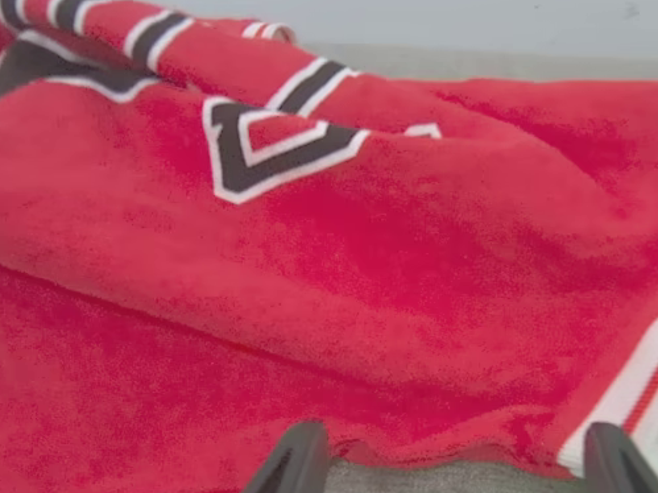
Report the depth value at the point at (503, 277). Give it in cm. Looks like 14.9 centimetres.
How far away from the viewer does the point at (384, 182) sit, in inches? It's roughly 5.9 inches from the lens.
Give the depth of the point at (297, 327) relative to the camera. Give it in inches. It's 5.9 inches away.
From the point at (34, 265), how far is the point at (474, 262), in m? Best guess: 0.099 metres.
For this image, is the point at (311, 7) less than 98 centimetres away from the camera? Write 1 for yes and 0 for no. 1
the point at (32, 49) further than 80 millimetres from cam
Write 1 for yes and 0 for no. 1
